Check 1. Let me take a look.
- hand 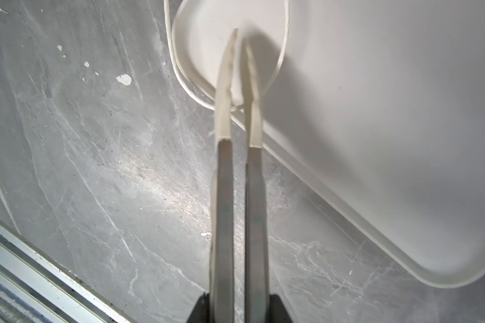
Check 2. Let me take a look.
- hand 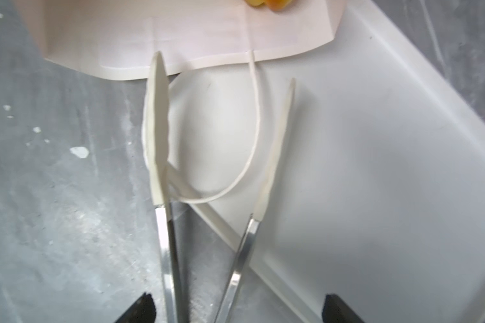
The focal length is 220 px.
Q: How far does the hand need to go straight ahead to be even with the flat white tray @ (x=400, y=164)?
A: 114 millimeters.
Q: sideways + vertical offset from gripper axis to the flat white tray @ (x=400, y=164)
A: Right 144 millimeters / up 15 millimeters.
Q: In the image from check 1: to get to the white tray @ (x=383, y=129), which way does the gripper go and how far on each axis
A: Right 117 millimeters / up 45 millimeters / forward 108 millimeters.
